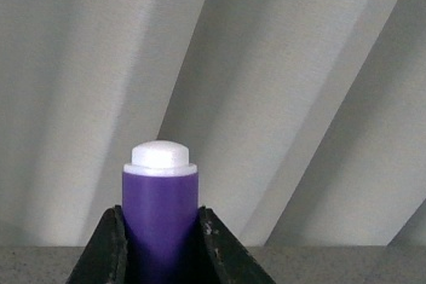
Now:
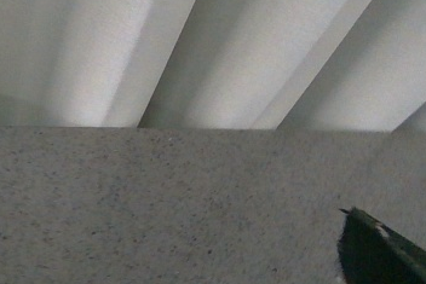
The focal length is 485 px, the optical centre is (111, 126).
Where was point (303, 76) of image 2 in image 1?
[280, 189]
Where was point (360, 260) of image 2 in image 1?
on the gripper
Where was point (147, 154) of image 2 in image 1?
hidden
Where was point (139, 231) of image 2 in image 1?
out of view
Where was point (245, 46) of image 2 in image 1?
[217, 160]
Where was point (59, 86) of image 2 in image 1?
[35, 205]
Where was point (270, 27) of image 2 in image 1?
[239, 141]
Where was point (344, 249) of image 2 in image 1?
on the gripper
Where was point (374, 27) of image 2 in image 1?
[345, 139]
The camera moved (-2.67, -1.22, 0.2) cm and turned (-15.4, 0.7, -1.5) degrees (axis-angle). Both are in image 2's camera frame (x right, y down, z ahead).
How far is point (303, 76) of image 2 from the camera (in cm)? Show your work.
In image 1: (280, 189)
Lens distortion: small
With the camera's turn undone = (280, 189) rotated by (15.4, -0.7, 1.5) degrees = (273, 62)
Shift in x = 273 - 303 = -30 px
Pixels from centre = 273 - 111 = 162 px
Depth = (focal length * move right - pixels from centre * move ahead) / shift = (485 * (-2.67) - 162 * 0.2) / (-30) = (-1294.95 - 32.4) / (-30) = -1327.35 / (-30) = 44.2 cm
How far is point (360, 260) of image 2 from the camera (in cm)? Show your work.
In image 1: it moves with the camera, so can't triangulate
Depth by eye ≈ 9.1 cm
